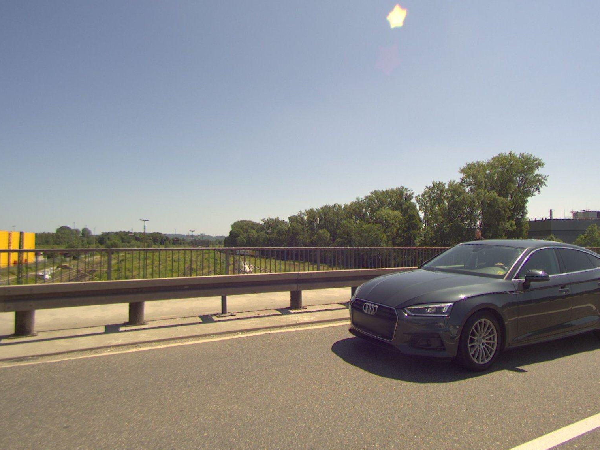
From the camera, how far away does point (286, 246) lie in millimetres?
9962

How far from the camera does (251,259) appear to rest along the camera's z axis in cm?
953

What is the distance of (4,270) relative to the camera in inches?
285

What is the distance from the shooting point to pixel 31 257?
7396 millimetres

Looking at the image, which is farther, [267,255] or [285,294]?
[267,255]

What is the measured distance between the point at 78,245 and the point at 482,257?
299 inches

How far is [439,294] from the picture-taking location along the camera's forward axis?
14.3ft

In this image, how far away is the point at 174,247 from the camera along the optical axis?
28.0ft

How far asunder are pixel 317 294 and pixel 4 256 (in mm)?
5863

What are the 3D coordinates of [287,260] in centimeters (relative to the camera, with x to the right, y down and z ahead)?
(-33, 90, 1018)

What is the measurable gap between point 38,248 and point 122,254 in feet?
4.69

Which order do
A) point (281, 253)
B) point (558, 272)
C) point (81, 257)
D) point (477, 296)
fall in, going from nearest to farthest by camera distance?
1. point (477, 296)
2. point (558, 272)
3. point (81, 257)
4. point (281, 253)

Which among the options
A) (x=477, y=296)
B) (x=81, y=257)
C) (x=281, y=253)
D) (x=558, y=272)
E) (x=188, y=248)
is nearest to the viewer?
(x=477, y=296)

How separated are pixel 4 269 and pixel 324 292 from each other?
20.0ft

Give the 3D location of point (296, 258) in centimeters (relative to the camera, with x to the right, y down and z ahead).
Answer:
(-8, 85, 1021)

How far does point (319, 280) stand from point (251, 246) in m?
3.05

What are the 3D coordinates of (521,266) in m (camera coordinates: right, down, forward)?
(2.83, 0.52, 4.89)

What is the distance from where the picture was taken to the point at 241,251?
31.0 feet

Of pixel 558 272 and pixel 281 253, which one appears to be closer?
pixel 558 272

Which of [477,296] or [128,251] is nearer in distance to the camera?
[477,296]

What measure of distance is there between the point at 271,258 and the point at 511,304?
5.98 m

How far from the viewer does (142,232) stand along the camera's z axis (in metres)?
47.9

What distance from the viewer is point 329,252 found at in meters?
10.5
